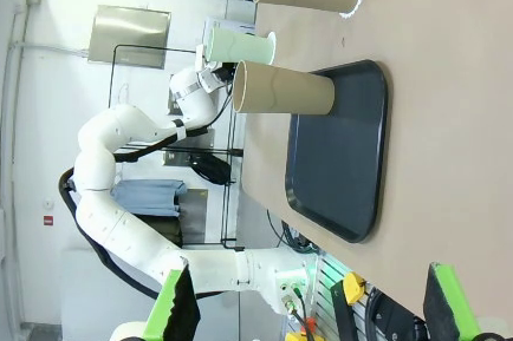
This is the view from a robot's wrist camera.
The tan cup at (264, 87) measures 3in across.
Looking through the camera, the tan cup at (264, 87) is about 26in away.
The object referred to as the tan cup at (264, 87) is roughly 7in long.
